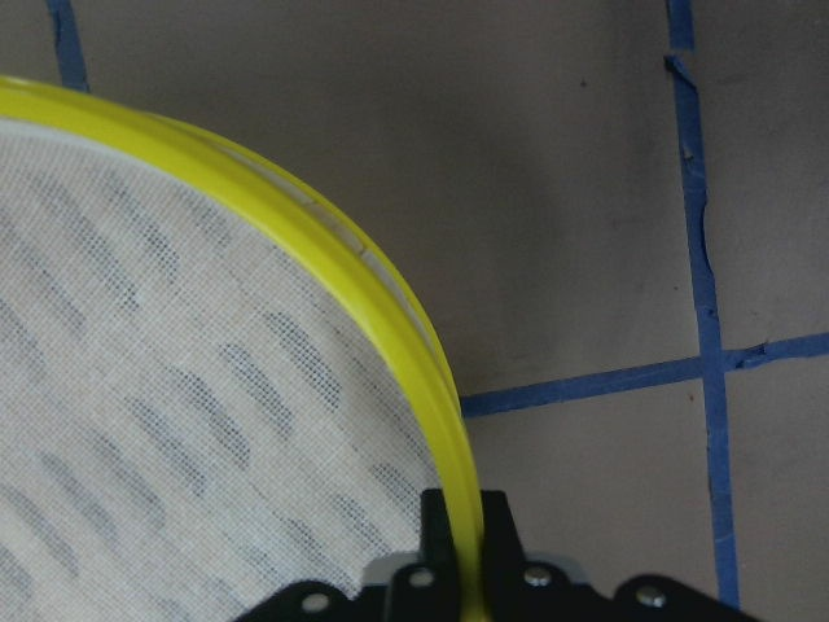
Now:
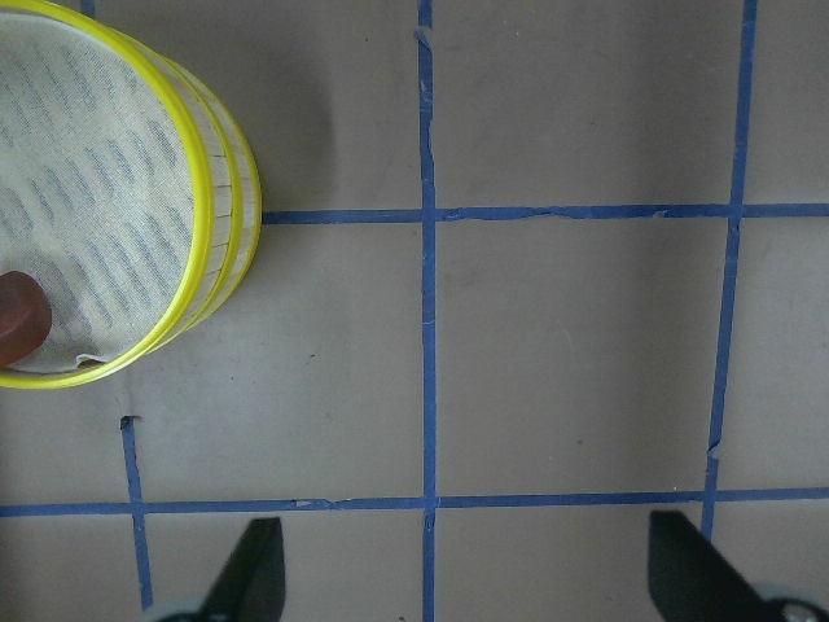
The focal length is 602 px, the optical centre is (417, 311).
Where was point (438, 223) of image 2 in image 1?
[730, 375]
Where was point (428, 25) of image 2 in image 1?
[687, 45]
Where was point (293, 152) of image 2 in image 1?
[474, 295]
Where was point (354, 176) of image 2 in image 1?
[582, 320]
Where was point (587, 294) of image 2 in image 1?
out of view
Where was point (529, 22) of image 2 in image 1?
out of view
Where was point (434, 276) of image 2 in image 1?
[729, 462]
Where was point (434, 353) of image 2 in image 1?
[736, 583]
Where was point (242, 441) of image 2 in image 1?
out of view
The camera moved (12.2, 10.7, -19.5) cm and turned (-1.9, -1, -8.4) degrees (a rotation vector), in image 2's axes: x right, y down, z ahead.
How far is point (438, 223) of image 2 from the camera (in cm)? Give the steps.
In image 1: (730, 375)
Lens distortion: small
Without the rotation = (730, 375) rotated by (1.9, 1, 8.4) degrees = (731, 401)
Shift in x = 731 − 438 = 293 px
Pixels from centre = 731 − 417 = 314 px
Depth = (focal length × move right − pixels from centre × move ahead) ÷ shift = (602 × 12.2 − 314 × (-19.5)) ÷ 293 = (7344.4 − (-6123)) ÷ 293 = 13467.4 ÷ 293 = 46.0 cm
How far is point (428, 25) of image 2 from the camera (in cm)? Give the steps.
In image 1: (687, 45)
Lens distortion: small
Without the rotation = (687, 45) rotated by (1.9, 1, 8.4) degrees = (742, 63)
Shift in x = 742 − 428 = 314 px
Pixels from centre = 742 − 417 = 325 px
Depth = (focal length × move right − pixels from centre × move ahead) ÷ shift = (602 × 12.2 − 325 × (-19.5)) ÷ 314 = (7344.4 − (-6337.5)) ÷ 314 = 13681.9 ÷ 314 = 43.6 cm
